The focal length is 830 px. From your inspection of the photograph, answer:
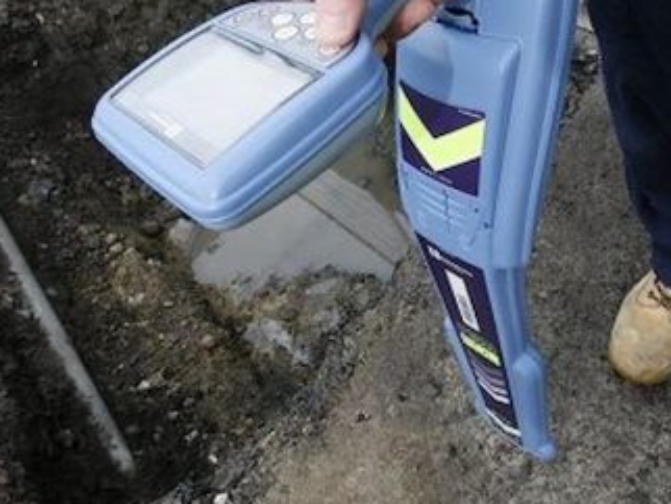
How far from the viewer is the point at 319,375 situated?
177 centimetres

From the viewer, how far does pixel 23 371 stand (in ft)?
8.01

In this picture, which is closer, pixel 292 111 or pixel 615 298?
pixel 292 111

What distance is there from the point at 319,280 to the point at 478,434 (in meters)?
0.94

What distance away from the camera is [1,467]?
2015 millimetres

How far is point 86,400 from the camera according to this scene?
2.40m

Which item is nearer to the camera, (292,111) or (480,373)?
(292,111)

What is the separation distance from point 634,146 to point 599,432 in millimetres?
548

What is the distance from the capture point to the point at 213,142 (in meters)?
0.76

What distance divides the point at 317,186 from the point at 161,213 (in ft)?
1.79

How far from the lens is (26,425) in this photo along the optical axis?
88.1 inches

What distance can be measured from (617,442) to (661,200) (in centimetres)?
46

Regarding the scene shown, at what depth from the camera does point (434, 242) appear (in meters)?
1.02

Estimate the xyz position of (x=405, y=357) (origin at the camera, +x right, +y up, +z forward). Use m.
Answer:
(0.15, -0.22, 1.72)

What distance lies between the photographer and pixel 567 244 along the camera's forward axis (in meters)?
1.77

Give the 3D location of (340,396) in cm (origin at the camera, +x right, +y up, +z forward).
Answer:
(1, -29, 171)

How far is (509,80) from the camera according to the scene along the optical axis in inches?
34.0

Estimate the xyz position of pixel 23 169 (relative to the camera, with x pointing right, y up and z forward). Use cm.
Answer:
(-108, 30, 304)

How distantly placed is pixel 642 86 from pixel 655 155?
0.15 metres

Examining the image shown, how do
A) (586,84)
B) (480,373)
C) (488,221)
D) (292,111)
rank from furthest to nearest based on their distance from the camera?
1. (586,84)
2. (480,373)
3. (488,221)
4. (292,111)

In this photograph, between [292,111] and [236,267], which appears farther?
[236,267]

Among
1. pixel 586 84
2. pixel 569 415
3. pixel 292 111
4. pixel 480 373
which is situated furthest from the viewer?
pixel 586 84

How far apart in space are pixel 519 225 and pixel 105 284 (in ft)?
6.38
